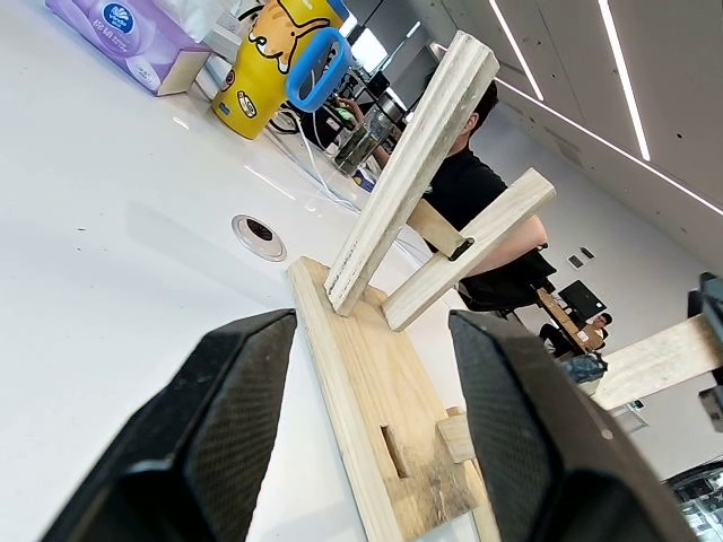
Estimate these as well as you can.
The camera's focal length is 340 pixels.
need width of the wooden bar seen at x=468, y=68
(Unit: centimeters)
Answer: Close to 3.1 cm.
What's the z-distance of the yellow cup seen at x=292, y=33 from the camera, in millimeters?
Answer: Somewhere near 407 mm.
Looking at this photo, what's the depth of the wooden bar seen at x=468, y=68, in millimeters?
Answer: Roughly 214 mm from the viewpoint.
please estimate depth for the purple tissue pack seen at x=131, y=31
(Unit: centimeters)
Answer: The depth is 33.3 cm.
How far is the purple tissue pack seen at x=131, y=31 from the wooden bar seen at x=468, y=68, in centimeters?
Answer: Somewhere around 34.0 cm.
